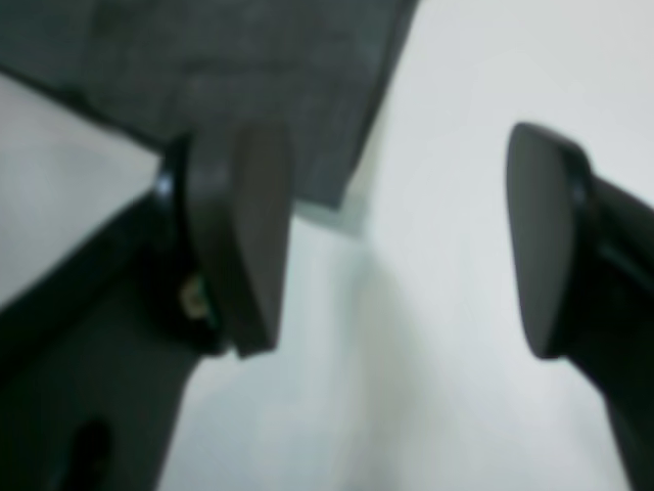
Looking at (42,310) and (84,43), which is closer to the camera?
(42,310)

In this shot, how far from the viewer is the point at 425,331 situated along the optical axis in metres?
0.173

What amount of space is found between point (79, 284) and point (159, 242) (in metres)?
0.012

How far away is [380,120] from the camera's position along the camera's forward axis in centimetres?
15.8

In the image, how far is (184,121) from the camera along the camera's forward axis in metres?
0.162

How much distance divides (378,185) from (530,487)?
116 mm

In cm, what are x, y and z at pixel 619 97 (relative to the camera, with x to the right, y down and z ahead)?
(8.9, -4.5, 15.9)

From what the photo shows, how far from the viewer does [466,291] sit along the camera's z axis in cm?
17.1

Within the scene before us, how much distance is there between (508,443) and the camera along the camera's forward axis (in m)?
0.184

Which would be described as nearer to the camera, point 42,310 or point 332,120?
point 42,310

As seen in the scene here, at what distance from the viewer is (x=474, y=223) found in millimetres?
167

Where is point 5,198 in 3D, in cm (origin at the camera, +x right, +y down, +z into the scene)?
(-9.0, -1.4, 16.9)

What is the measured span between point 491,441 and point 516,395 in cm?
1.8

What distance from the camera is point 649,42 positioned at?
154 mm

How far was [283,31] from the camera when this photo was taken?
15.7 cm

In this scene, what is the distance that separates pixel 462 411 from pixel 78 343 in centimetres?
13.8

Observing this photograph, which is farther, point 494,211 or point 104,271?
point 494,211

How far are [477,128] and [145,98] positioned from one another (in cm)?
9.5

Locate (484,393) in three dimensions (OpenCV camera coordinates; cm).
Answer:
(5.1, 4.7, 17.9)

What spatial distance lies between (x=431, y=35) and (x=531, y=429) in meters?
0.130

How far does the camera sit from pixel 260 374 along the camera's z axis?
0.174 m
